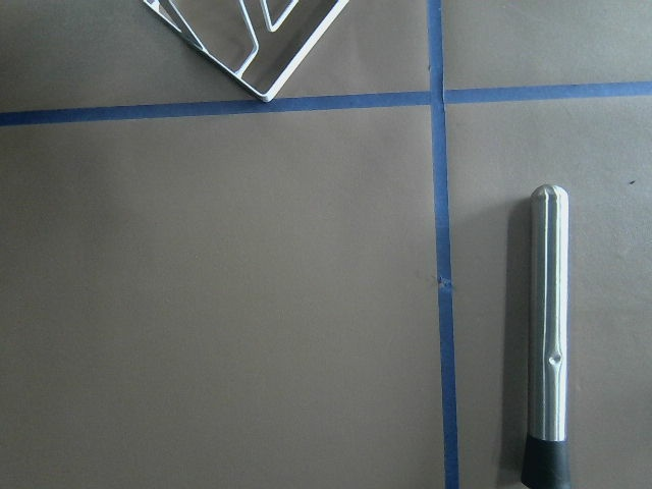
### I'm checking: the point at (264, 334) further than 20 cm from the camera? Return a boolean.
True

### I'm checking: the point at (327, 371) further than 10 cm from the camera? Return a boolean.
True

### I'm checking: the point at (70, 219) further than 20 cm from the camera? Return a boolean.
True

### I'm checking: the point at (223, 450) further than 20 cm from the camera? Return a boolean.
True

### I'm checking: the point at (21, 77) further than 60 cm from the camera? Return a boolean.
False

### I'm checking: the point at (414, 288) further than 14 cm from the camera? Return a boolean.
True

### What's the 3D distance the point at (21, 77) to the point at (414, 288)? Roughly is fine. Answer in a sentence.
Taking depth into account, the point at (21, 77) and the point at (414, 288) are 33 cm apart.

